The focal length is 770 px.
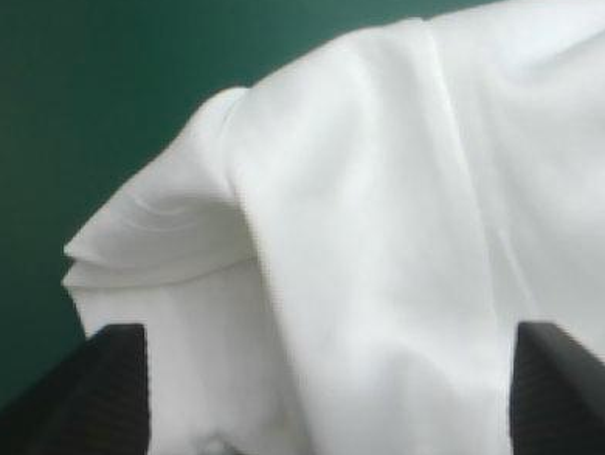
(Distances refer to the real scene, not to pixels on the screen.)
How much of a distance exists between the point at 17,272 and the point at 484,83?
0.434ft

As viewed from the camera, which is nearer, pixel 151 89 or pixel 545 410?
pixel 545 410

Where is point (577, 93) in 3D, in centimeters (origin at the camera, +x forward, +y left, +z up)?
(18.0, -6.6, 3.2)

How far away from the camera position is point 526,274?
0.597 ft

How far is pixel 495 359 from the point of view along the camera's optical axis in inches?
7.12

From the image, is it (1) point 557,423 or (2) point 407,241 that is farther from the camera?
(2) point 407,241

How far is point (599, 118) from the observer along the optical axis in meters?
0.180

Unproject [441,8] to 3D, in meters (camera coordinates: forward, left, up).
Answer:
(0.201, -0.037, 0.059)

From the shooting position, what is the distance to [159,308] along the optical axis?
204 mm

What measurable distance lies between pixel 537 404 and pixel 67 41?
16.9 cm

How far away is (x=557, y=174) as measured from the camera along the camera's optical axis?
180 mm

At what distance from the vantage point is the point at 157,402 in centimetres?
19.8

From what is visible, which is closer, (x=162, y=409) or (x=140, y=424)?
(x=140, y=424)

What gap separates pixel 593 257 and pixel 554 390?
84mm

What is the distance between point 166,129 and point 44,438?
0.442ft

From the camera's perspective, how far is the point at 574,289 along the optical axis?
18.0 centimetres

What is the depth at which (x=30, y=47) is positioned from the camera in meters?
0.221

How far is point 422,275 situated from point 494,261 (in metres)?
0.017

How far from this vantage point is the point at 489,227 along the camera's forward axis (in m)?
0.184

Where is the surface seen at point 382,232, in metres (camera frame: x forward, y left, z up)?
(0.187, -0.020, -0.001)

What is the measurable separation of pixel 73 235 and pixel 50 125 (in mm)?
33
